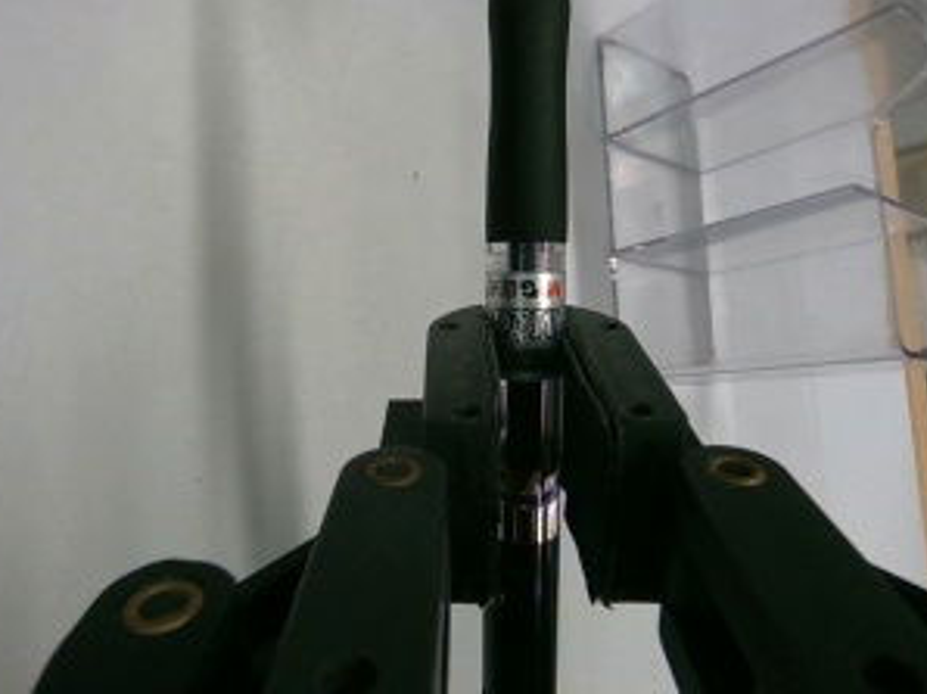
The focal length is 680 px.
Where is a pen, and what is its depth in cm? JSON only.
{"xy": [530, 150], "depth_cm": 9.7}
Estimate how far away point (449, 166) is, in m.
0.195
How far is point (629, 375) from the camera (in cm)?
8.5
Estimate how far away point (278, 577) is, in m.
0.067
